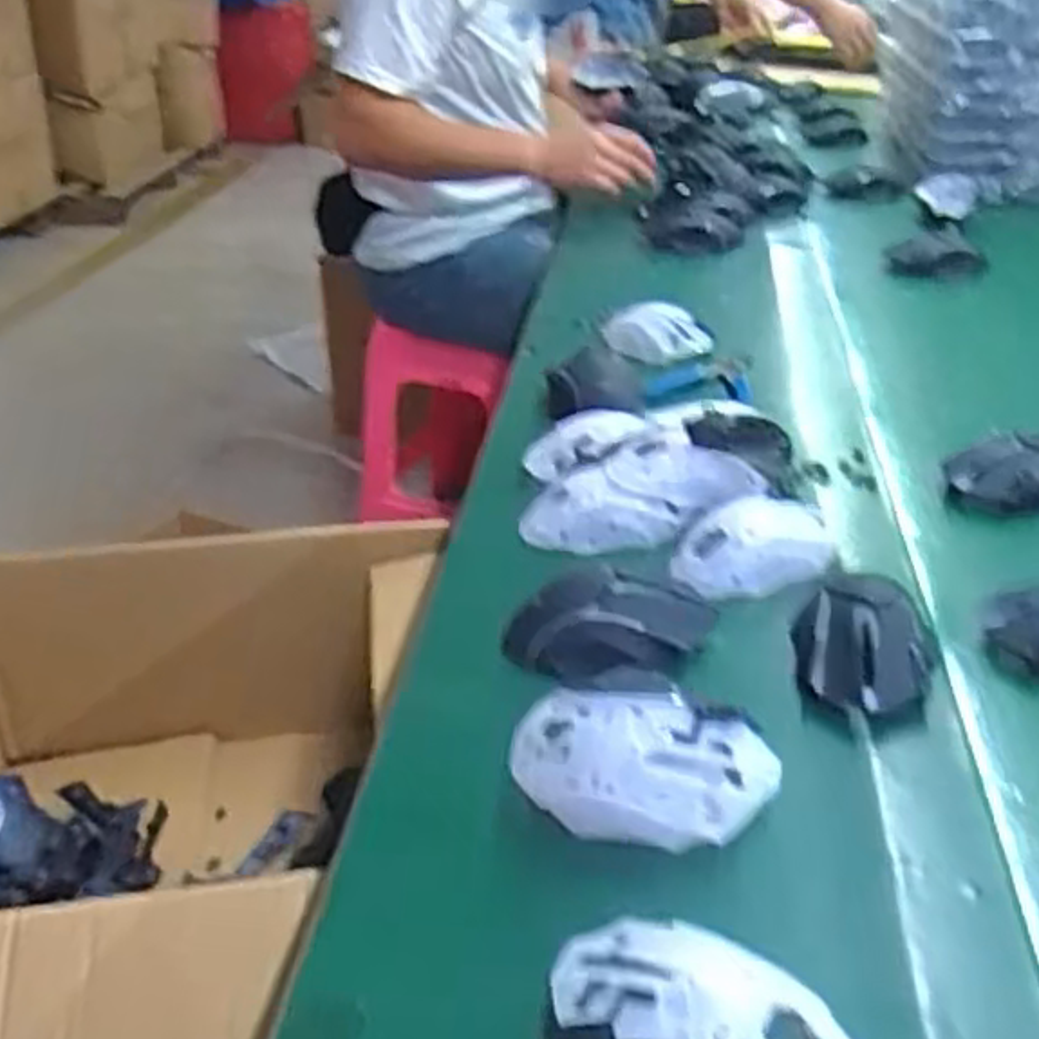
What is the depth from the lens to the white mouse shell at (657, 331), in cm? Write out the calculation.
Edge pixels: (600, 335), (711, 335)
Physical span parallel to the image plane: about 9.8 cm
Apparent span = 711 - 600 = 111 px
Focal length: about 1120 px
Distance from the camera = focal length * physical span / apparent span = 1120 * 9.8 / 111 = 98.9 cm
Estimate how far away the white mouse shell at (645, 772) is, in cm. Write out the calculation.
Edge pixels: (509, 749), (780, 787)
Physical span parallel to the image plane: about 12.5 cm
Apparent span = sqrt((780 - 509)^2 + (787 - 749)^2) = 274 px
Distance from the camera = focal length * physical span / apparent span = 1120 * 12.5 / 274 = 51.1 cm
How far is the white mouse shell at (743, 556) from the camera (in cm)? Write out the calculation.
Edge pixels: (669, 574), (827, 524)
Physical span parallel to the image plane: about 10.2 cm
Apparent span = sqrt((827 - 669)^2 + (574 - 524)^2) = 166 px
Distance from the camera = focal length * physical span / apparent span = 1120 * 10.2 / 166 = 68.8 cm
